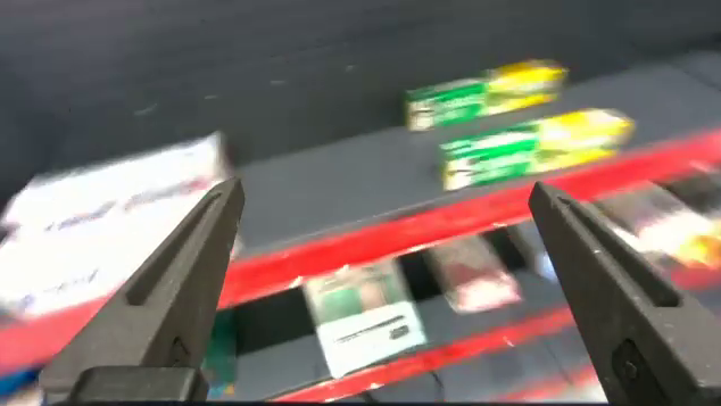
**Checking: how far is the white box at (112, 221) from my camera right now? In centimeters, please. A rough figure will do.**
Roughly 30 cm.

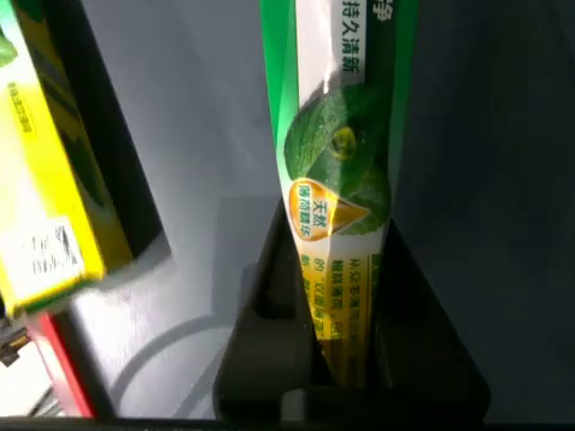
**Checking: how far is the surface at (50, 376) from my camera right now? In centimeters, please. A rough figure will do.**
Roughly 17 cm.

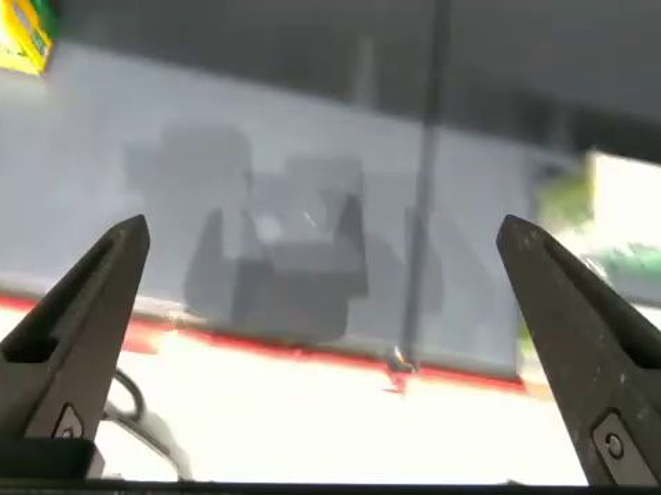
**Checking: how far is the white-green pack at (660, 219) from my camera right now? In centimeters, please. A rough figure will do.**
Roughly 26 cm.

